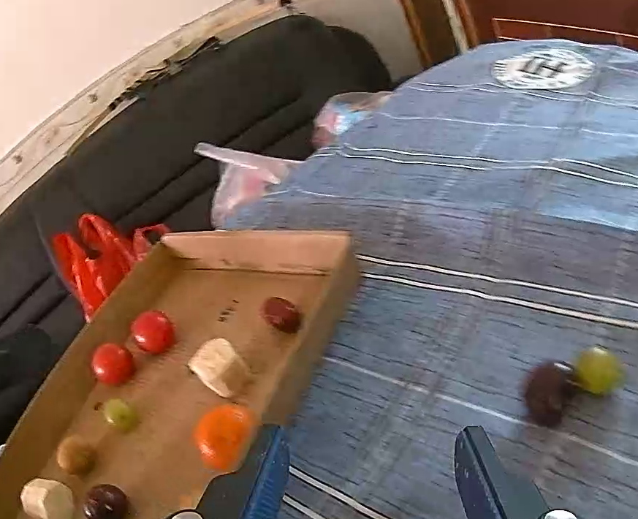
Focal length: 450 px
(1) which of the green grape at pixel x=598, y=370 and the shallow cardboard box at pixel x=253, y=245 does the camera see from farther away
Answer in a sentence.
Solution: Between the green grape at pixel x=598, y=370 and the shallow cardboard box at pixel x=253, y=245, the one lying at greater depth is the shallow cardboard box.
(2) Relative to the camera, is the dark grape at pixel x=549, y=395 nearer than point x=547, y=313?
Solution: Yes.
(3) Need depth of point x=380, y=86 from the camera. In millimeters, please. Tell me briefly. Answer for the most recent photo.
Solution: Looking through the camera, point x=380, y=86 is about 1277 millimeters away.
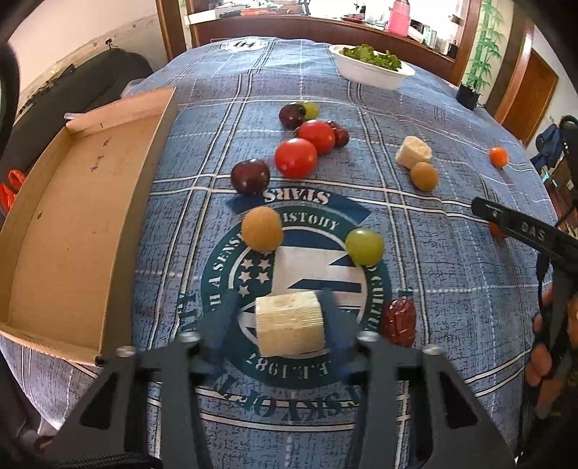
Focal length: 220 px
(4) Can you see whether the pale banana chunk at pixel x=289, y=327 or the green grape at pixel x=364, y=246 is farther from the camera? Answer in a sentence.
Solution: Between the pale banana chunk at pixel x=289, y=327 and the green grape at pixel x=364, y=246, the object deeper in the scene is the green grape.
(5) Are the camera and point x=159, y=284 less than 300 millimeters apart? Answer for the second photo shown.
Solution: Yes.
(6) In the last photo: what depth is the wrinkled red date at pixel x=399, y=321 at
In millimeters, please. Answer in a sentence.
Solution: The distance between the camera and the wrinkled red date at pixel x=399, y=321 comes out to 102 millimeters.
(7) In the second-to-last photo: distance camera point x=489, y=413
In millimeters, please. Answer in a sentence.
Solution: From the look of it, point x=489, y=413 is 197 millimeters from the camera.
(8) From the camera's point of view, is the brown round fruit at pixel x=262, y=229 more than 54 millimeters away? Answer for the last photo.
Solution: Yes.
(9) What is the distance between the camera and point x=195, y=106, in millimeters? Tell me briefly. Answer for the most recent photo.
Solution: The camera is separated from point x=195, y=106 by 248 millimeters.
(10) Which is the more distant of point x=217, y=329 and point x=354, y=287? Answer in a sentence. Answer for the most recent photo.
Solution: Ranking point x=217, y=329 and point x=354, y=287 by depth, the farther comes out as point x=354, y=287.
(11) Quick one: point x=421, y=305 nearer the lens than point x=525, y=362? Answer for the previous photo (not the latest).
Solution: No.
